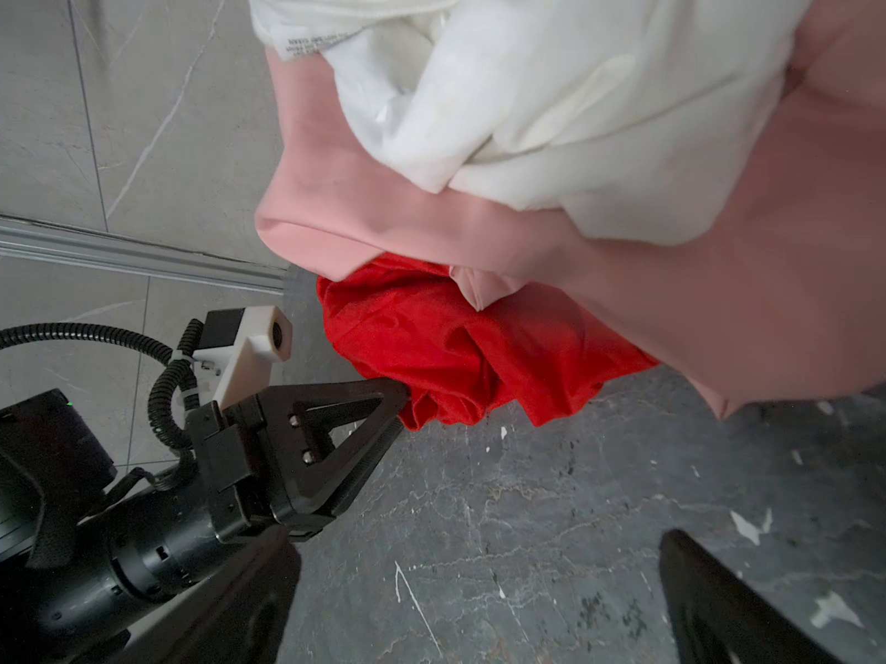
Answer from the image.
How far should the hand move laterally to line up with the red cloth located at (x=534, y=351) (cm)? 2.6cm right
Compute the lateral displacement of the large salmon-pink fabric garment located at (x=859, y=266) from the center of the fingertips. Measure in cm. 7.4cm right
How far forward must the end effector still travel before its fingertips draw even with the red cloth located at (x=534, y=351) (cm)? 7.9cm
What's the left-right separation from the fingertips to the white garment located at (x=590, y=107) (cm)? 2.5cm right
